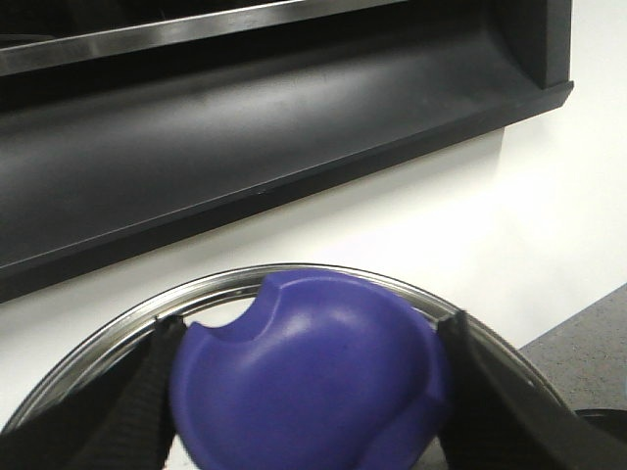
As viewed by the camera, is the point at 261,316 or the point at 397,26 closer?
the point at 261,316

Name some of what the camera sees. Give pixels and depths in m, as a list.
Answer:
- blue lid knob [313,376]: 0.096 m
- dark extractor hood [275,109]: 0.358 m

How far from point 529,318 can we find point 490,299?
3.18 inches

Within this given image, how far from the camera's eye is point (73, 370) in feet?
0.477

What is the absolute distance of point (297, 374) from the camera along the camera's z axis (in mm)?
95

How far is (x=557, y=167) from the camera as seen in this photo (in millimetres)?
572

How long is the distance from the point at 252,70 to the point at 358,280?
28.0 centimetres

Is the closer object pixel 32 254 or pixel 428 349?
pixel 428 349

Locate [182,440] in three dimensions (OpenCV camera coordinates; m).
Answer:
(-0.024, 0.041, 0.087)

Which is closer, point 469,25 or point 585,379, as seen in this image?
point 469,25

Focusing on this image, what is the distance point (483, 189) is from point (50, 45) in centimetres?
43.1

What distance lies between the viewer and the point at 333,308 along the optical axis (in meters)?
0.103

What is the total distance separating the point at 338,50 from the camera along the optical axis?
383 millimetres

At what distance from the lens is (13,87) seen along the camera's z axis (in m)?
0.291

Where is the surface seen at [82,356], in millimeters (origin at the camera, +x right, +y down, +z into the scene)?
(-71, 44, 148)

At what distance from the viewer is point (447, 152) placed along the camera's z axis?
497 mm

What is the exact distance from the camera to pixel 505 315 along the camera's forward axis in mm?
589

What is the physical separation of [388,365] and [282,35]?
31.5 cm
